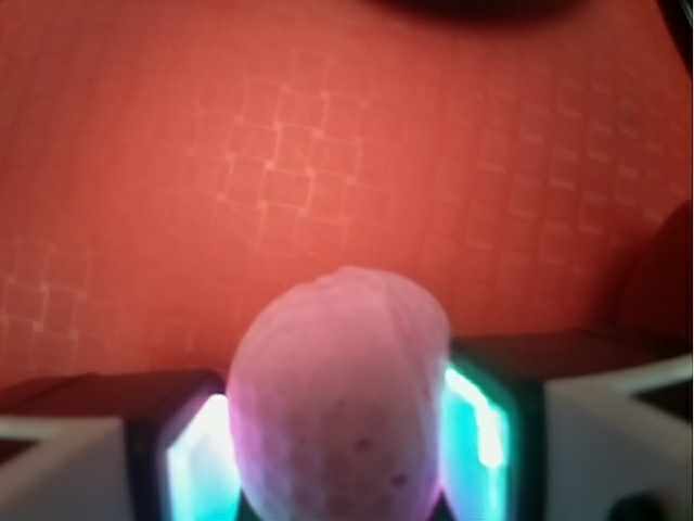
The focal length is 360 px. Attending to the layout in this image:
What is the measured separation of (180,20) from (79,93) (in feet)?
0.091

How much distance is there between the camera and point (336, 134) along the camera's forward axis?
2.90 inches

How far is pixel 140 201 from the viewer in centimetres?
7.3

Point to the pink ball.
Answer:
(341,402)

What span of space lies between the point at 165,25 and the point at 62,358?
0.248ft

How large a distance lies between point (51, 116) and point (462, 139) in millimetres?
90

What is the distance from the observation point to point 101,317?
7.1cm

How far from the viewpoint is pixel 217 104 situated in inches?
2.92

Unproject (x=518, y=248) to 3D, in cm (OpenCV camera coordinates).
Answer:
(3.9, -0.4, 7.2)

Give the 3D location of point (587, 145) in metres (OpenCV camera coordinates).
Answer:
(0.056, -0.026, 0.074)

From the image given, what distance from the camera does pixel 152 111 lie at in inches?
2.92

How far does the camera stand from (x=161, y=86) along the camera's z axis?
7.5 cm

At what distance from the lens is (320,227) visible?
72 mm

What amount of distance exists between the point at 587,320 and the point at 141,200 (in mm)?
96

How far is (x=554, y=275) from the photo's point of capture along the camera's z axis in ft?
0.236
